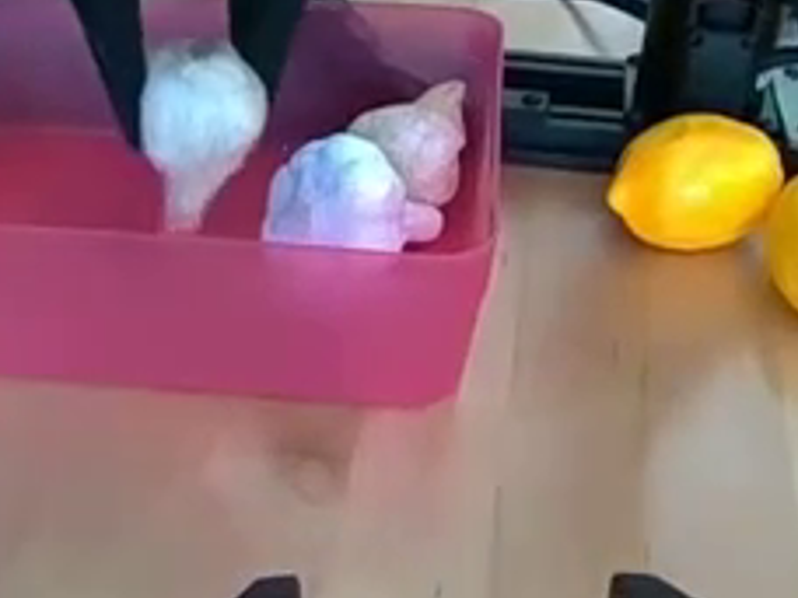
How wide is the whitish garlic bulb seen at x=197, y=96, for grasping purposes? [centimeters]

3.2

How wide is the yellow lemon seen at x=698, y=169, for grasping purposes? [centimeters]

6.6

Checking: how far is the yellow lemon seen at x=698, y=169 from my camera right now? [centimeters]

43.5

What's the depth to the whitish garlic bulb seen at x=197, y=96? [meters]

0.321

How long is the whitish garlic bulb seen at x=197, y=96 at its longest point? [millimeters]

49

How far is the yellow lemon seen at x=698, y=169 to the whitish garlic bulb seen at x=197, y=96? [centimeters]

21.0

